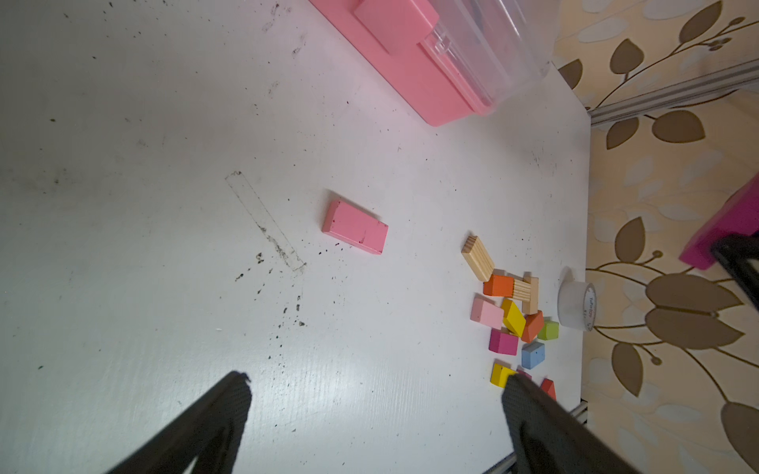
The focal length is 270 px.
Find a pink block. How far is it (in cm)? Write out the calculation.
Pixel: (352, 226)
Opposite edges: (349, 243), (363, 212)
Apparent size = √((363 - 349)² + (243 - 212)²) = 34 px
Physical size ≈ 3.0 cm
Depth = focal length × physical size / apparent size = 270 × 3.0 / 34 = 23.8 cm
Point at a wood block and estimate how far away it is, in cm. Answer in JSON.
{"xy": [475, 254], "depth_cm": 35.5}
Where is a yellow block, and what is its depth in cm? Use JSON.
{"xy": [515, 321], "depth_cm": 41.7}
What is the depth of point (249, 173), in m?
0.198
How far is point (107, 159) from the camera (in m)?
0.152
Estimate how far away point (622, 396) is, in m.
0.638
